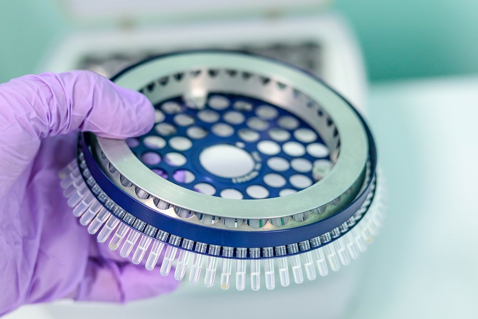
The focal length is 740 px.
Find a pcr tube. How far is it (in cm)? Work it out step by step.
Pixel: (170, 254)
Opposite edges: (163, 275), (176, 236)
Size in the image = √((176 - 163)² + (275 - 236)²) = 41 px
Physical size ≈ 1.8 cm
Depth = focal length · physical size / size in the image = 740 · 1.8 / 41 = 32.5 cm
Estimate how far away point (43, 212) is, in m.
0.355
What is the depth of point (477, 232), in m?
0.440
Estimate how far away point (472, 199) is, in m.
0.458
